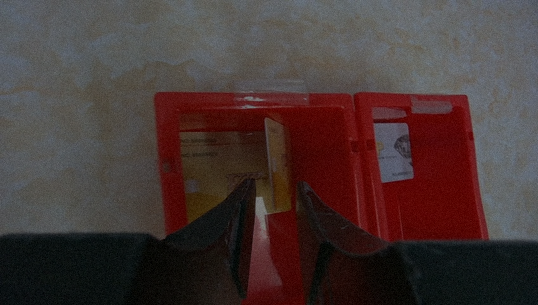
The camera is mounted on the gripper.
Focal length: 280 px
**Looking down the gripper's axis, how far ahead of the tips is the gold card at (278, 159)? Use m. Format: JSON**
{"result_m": 0.038}

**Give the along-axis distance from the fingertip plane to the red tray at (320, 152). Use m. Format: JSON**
{"result_m": 0.046}

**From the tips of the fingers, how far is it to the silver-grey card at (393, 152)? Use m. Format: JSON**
{"result_m": 0.156}

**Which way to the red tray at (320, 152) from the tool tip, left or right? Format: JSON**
{"result": "right"}

